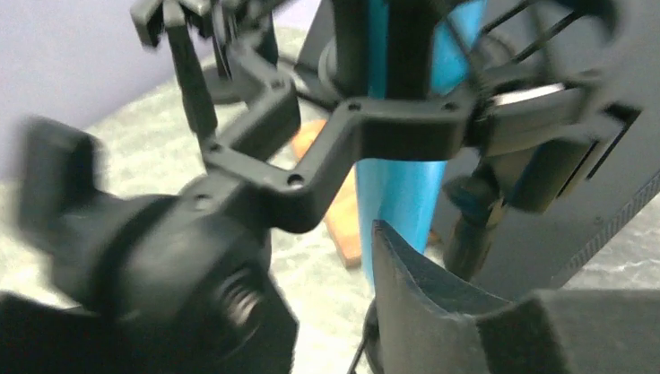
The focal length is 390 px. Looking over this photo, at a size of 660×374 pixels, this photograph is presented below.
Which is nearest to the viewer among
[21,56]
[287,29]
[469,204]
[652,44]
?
[469,204]

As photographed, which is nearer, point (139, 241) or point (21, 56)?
point (139, 241)

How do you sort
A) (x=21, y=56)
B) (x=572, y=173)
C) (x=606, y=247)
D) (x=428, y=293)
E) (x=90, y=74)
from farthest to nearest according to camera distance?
1. (x=90, y=74)
2. (x=21, y=56)
3. (x=606, y=247)
4. (x=572, y=173)
5. (x=428, y=293)

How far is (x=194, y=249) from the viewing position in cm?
8.2

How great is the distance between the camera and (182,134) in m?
0.515

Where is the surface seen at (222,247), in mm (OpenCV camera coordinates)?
(-23, 13, 85)

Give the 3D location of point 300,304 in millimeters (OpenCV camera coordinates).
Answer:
(-25, 102, 341)

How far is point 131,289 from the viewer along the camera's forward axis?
0.255 feet

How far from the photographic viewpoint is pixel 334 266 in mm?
369

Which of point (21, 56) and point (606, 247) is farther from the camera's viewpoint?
point (21, 56)

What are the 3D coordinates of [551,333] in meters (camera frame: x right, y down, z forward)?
(0.018, 0.012, 0.032)

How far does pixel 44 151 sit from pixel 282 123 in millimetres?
65

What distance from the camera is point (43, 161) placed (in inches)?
3.66

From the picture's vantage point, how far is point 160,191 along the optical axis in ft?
1.445

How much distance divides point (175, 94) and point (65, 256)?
0.558 metres

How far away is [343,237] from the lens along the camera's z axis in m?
0.379

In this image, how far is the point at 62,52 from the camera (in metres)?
0.506

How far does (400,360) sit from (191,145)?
1.540ft

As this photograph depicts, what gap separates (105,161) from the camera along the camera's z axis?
475 mm

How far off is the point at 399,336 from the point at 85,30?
613 millimetres

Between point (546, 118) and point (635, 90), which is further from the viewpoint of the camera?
point (635, 90)

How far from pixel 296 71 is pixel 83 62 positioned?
29.4 cm

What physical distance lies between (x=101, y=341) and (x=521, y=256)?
30.3 centimetres
